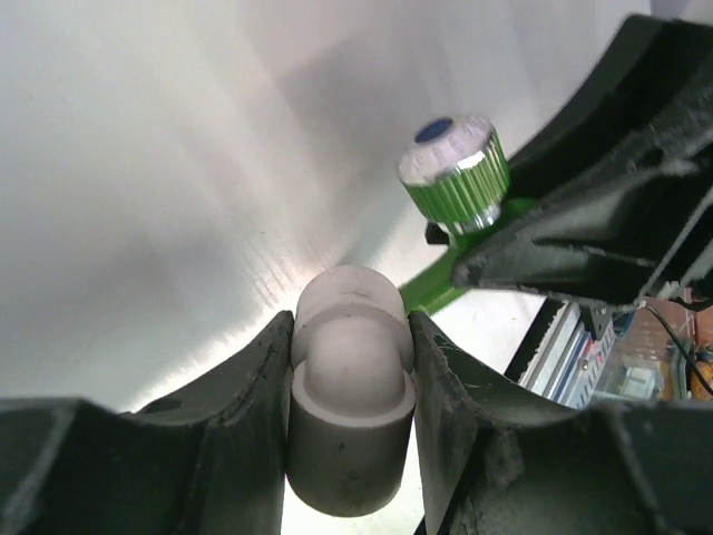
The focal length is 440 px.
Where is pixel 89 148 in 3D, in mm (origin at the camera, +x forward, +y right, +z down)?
(127, -80, -35)

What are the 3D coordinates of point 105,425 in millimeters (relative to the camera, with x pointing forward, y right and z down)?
(41, -25, 15)

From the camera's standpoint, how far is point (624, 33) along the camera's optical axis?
0.172 meters

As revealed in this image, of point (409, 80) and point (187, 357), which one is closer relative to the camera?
point (187, 357)

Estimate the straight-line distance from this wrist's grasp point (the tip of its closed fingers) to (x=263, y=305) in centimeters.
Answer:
4.2

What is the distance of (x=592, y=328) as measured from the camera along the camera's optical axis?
1.347 feet

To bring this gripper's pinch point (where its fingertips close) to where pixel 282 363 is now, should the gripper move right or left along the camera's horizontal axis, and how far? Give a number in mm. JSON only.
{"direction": "left", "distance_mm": 19}

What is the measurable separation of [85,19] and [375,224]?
0.133 metres

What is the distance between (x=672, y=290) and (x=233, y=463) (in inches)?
7.10

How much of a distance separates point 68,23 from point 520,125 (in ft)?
0.886

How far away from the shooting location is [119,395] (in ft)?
0.448

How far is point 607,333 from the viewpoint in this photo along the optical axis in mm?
452

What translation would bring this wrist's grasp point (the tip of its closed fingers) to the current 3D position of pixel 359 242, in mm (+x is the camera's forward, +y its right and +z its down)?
(55, 2, -31)

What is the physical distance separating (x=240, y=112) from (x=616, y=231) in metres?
0.151

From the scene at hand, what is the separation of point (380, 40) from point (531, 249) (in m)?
0.122

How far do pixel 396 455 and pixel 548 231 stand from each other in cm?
10.3

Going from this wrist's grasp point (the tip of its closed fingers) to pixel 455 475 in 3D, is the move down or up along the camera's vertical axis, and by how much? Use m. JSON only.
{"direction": "down", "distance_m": 0.023}

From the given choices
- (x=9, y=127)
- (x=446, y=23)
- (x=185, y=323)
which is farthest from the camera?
(x=446, y=23)

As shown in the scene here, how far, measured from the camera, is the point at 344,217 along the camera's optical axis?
0.197 meters

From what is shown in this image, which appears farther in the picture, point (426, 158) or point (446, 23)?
point (446, 23)

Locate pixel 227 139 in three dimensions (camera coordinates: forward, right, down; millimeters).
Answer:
(156, -48, -46)

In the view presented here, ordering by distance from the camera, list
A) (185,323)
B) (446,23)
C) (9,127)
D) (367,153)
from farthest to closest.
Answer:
(446,23)
(367,153)
(185,323)
(9,127)

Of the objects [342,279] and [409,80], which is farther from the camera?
[409,80]

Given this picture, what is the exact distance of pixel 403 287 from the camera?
185mm

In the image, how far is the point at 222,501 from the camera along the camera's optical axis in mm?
72

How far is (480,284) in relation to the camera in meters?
0.172

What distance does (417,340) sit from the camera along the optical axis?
0.127 metres
